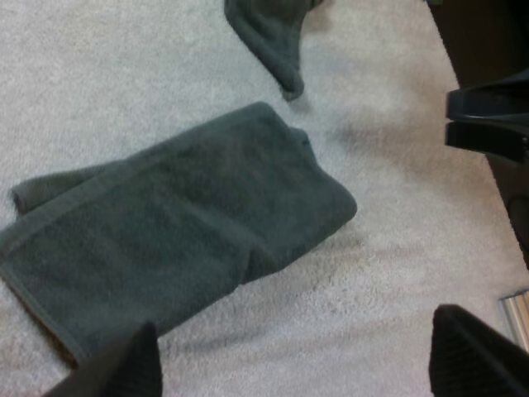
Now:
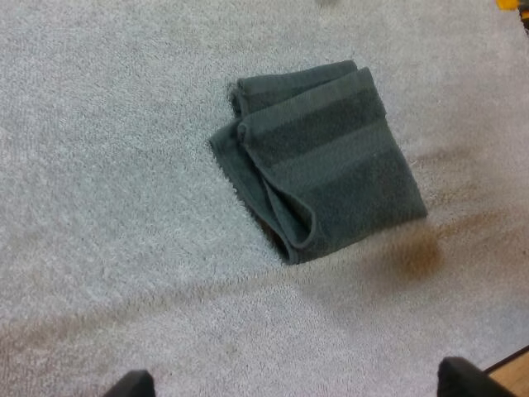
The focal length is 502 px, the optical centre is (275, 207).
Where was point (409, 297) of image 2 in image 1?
out of view
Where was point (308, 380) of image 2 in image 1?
out of view
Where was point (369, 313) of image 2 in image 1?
out of view
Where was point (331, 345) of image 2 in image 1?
out of view
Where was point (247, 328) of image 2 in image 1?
out of view
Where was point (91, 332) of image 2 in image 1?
out of view
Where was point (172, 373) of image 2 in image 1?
out of view
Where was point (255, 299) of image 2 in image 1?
out of view
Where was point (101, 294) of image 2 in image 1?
out of view
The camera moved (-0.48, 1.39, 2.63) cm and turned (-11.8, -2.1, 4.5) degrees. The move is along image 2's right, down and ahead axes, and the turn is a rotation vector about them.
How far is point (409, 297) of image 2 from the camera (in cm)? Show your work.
In image 1: out of view, so can't triangulate
Depth: about 41.8 cm
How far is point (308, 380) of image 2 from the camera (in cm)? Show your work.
In image 1: out of view, so can't triangulate
Depth: about 35.9 cm
